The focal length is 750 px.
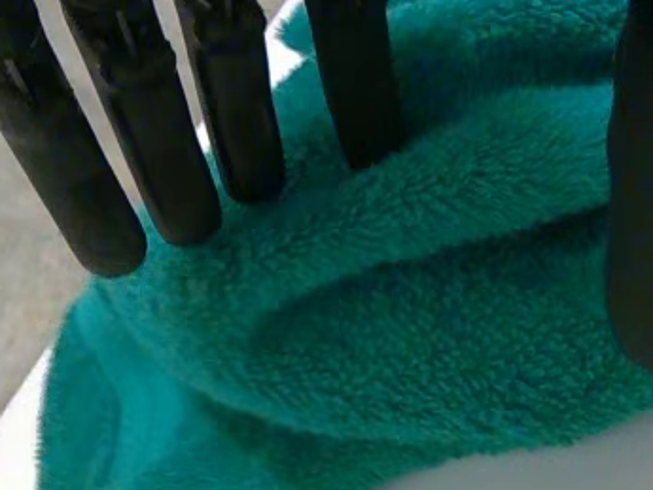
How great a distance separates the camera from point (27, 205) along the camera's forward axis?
533 mm

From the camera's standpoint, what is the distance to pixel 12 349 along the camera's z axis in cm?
51.9

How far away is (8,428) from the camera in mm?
478

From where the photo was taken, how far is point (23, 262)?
1.732 feet
